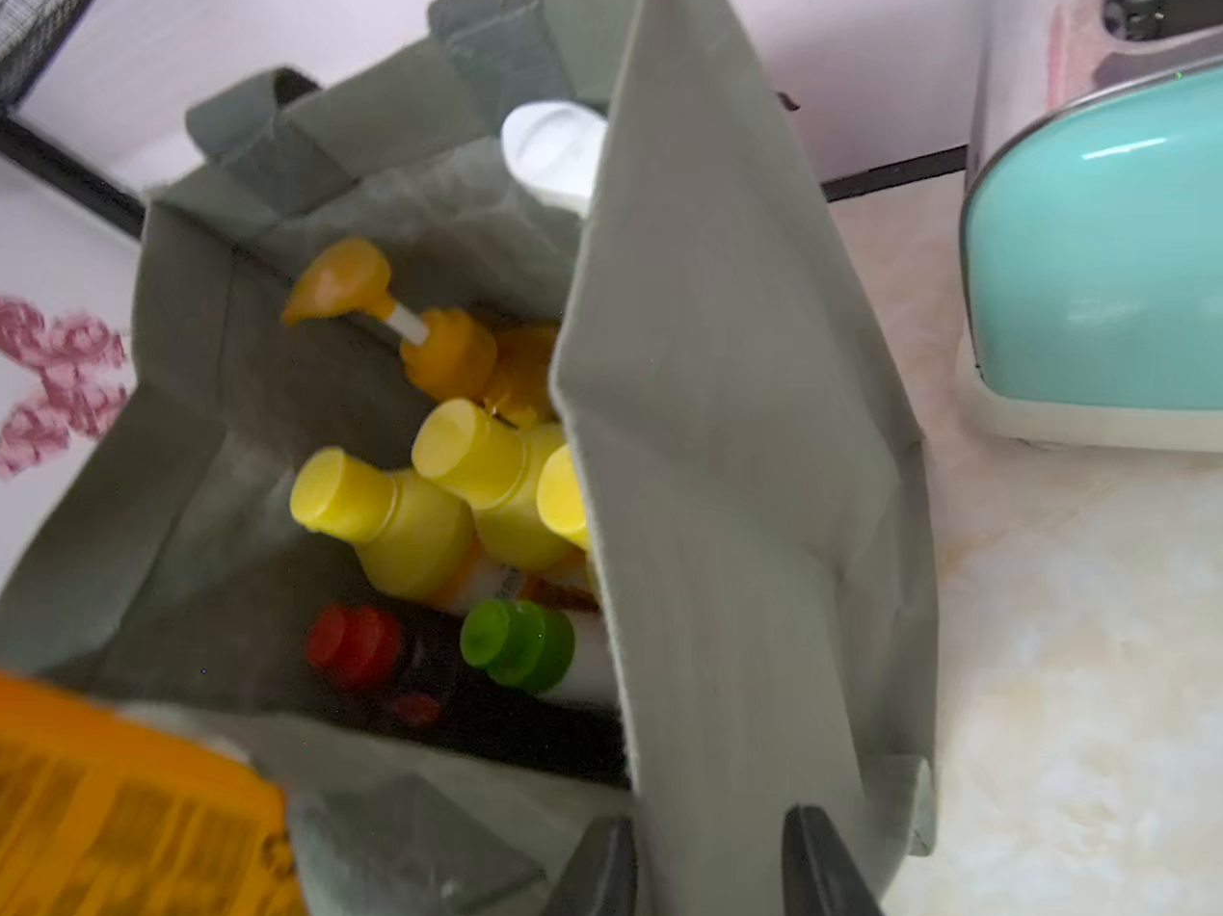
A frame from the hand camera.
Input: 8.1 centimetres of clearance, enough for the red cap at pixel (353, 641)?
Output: Yes.
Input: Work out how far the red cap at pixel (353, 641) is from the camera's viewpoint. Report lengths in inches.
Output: Around 10.3 inches.
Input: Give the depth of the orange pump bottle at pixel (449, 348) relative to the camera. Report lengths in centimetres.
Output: 25.7 centimetres or so.
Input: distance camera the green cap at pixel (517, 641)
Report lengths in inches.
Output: About 9.3 inches.
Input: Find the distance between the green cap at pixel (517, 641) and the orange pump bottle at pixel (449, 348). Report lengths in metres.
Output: I get 0.111 metres.
